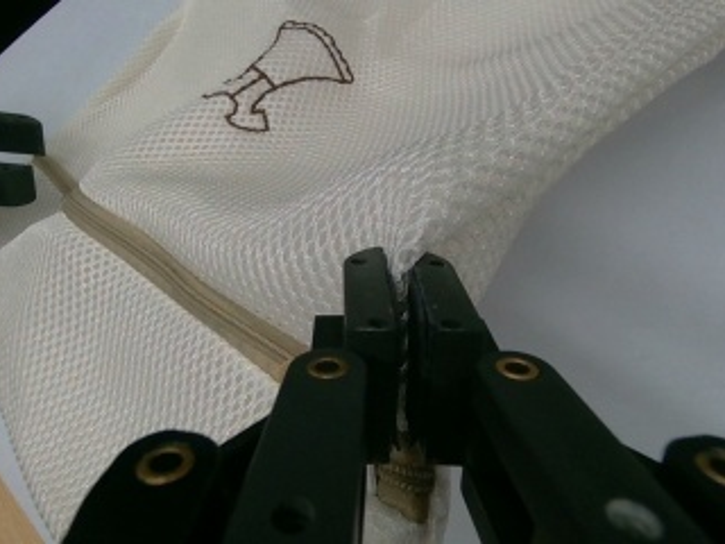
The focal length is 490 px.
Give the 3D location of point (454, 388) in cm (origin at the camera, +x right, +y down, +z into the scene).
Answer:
(1.4, 1.8, 7.8)

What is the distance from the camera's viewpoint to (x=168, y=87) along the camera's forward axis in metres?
0.334

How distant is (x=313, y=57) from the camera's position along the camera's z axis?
11.27 inches

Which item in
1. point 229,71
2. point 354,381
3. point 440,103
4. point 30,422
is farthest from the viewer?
point 229,71

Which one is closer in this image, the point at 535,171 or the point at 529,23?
the point at 535,171

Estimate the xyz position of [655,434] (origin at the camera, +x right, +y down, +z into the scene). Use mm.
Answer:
(96, 53, 162)

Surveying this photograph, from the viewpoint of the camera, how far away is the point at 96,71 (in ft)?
1.297

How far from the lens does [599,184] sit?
212 mm

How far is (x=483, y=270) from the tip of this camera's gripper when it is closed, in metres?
0.056

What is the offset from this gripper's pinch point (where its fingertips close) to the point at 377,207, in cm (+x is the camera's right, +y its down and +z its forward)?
(-0.2, -2.5, 2.6)

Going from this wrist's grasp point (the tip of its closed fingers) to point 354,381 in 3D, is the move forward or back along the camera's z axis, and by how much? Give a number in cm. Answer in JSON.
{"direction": "back", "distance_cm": 4.4}

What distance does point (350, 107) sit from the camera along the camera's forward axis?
0.884 ft

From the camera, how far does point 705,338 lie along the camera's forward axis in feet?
0.561

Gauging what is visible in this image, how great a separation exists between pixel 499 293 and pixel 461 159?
0.268 ft

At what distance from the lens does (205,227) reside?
0.190 meters

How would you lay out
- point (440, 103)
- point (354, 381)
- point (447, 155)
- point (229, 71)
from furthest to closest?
point (229, 71) > point (440, 103) > point (447, 155) > point (354, 381)

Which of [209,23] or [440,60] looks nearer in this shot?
[440,60]

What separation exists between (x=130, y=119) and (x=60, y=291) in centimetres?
16.9

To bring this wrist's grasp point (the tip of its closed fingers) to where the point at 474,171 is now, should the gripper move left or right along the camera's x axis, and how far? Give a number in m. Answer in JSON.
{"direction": "right", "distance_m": 0.024}

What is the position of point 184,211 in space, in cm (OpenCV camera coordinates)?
(-7.4, -2.5, 20.4)

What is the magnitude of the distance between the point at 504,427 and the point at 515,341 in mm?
135

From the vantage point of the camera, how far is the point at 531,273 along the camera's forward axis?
20.2 centimetres

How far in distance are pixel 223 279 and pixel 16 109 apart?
0.362 meters

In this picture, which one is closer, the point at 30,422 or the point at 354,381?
the point at 354,381

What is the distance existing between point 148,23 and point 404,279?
0.409m

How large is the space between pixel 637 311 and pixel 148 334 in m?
0.181

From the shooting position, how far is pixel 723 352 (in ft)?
0.549
